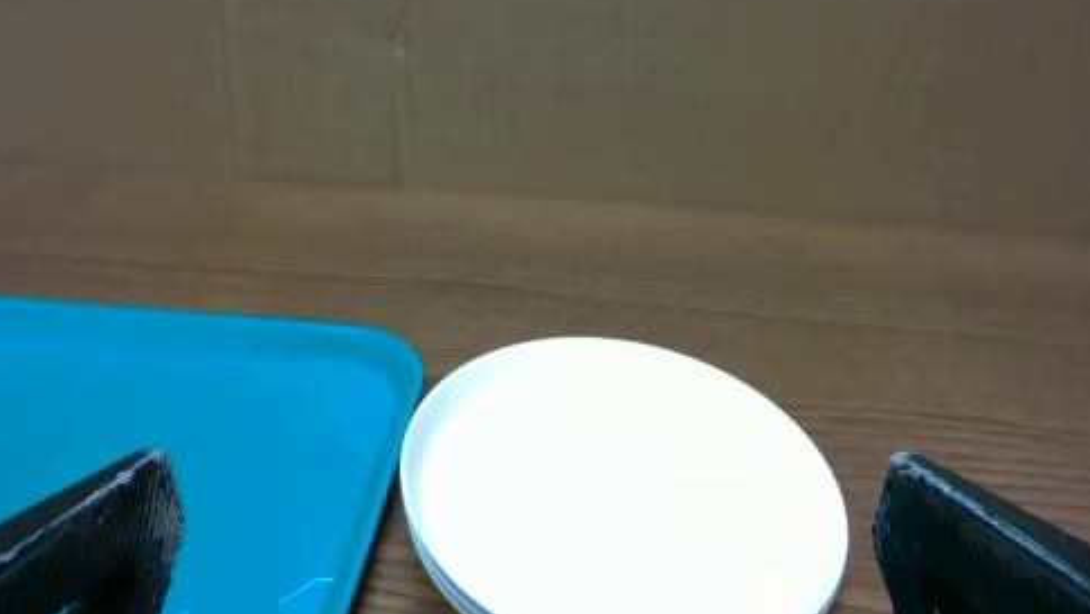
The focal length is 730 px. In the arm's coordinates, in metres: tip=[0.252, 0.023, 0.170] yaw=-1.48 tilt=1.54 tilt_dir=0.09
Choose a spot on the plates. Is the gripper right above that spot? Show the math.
Plates: at (623, 473)
Where the gripper would land: below the picture
Offset right in the picture ≈ 0.052 m
Offset up in the picture ≈ 0.184 m
Picture right, in the arm's axes = (cos(yaw), sin(yaw)) = (cos(-1.48), sin(-1.48)) = (0.091, -0.996)
Picture up, in the arm's axes = (-sin(yaw), cos(yaw)) = (0.996, 0.091)
Move = offset right × picture right + offset up × picture up = 0.052 × (0.091, -0.996) + 0.184 × (0.996, 0.091) = (0.188, -0.035) m
New position = tip + move = (0.252, 0.023) + (0.188, -0.035) = (0.440, -0.012) m
Length of the move = √(0.188² + (-0.035)²) = 0.191 m
Lined up (within 0.02 m)? 0.191 ≥ 0.02, so no
